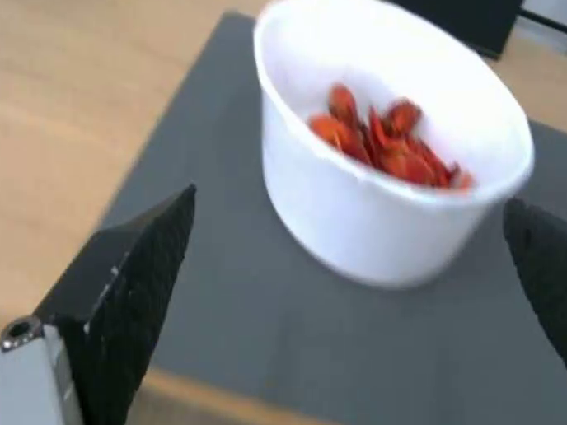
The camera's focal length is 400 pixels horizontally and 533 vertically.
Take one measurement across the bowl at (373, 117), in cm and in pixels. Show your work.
Real size ≈ 22.0 cm
Edges: (278, 216), (452, 36)
Size in pixels = √((452 - 278)² + (216 - 36)²) = 250 px
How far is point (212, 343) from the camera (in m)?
0.258
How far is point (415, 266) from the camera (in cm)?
29.9
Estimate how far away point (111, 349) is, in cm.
8.3
